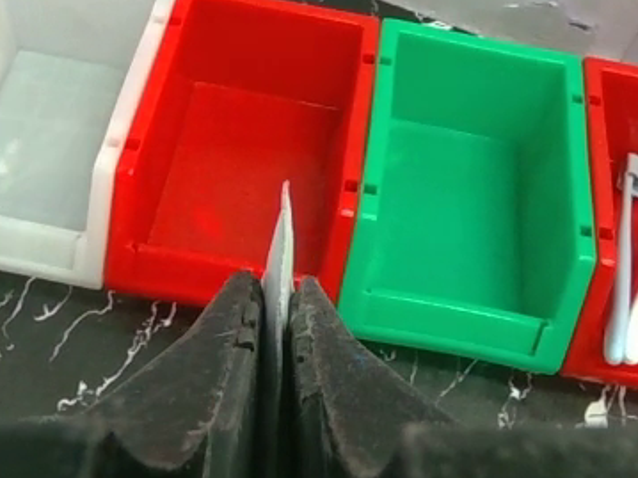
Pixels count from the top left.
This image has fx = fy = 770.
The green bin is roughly 5 in across.
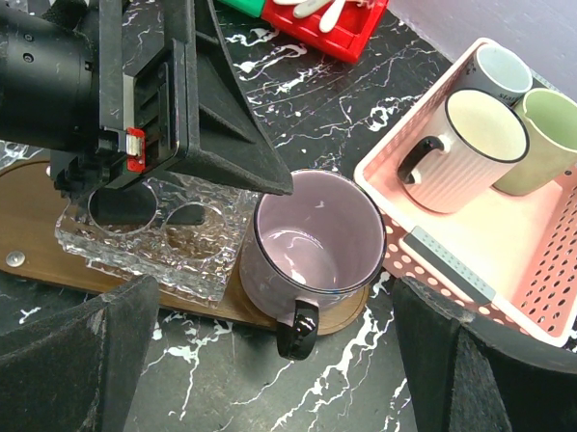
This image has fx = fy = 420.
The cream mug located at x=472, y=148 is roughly 3 in across.
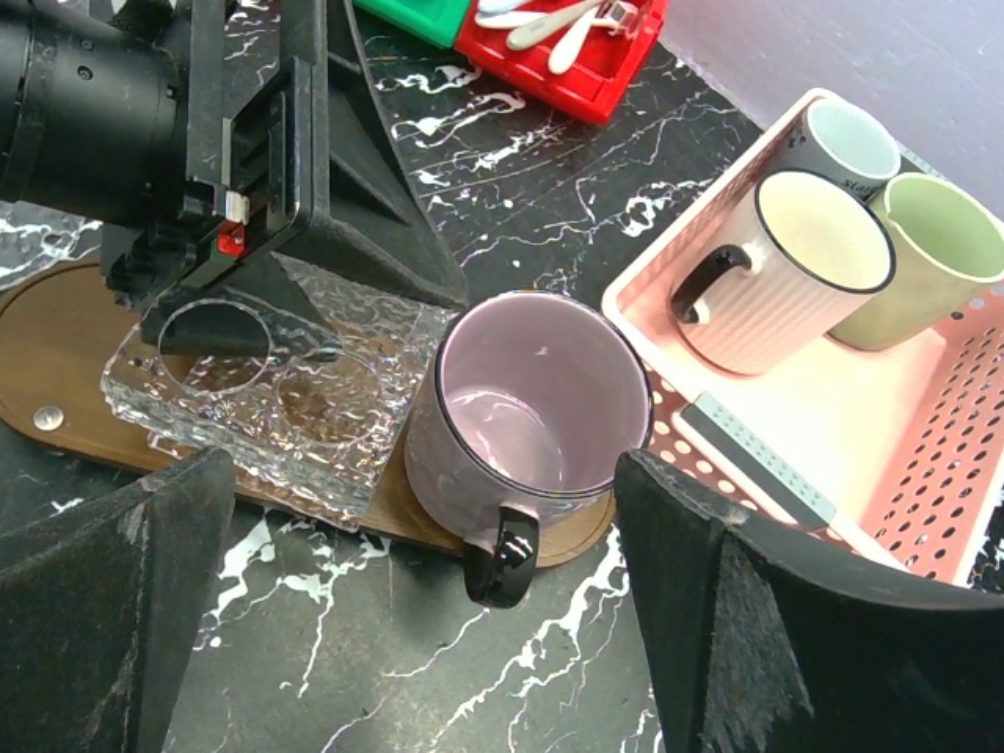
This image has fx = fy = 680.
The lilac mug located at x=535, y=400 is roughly 3 in across.
